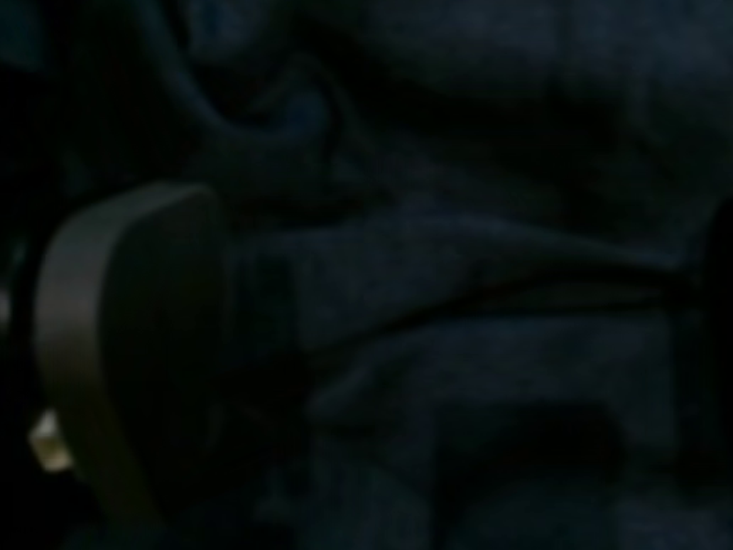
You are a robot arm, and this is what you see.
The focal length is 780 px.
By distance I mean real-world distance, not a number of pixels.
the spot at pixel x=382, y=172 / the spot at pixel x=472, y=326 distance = 0.035 meters
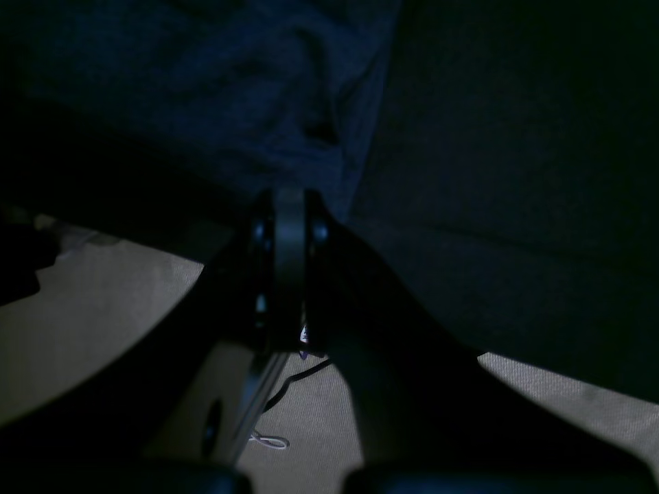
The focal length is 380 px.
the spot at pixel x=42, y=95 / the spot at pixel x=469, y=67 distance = 0.192 meters
